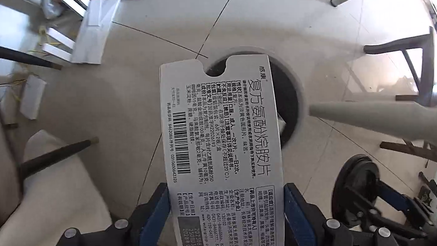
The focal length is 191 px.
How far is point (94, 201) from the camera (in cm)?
43.0
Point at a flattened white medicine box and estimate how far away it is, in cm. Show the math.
Pixel: (221, 159)
Edges: (165, 173), (282, 161)
Apparent size = √((282 − 165)² + (173 − 161)²) = 118 px
Physical size ≈ 7.5 cm
Distance = focal length × physical size / apparent size = 191 × 7.5 / 118 = 12.1 cm
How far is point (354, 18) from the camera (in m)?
0.661
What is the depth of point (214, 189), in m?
0.115
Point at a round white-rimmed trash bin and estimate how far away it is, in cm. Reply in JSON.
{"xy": [298, 85], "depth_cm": 35.8}
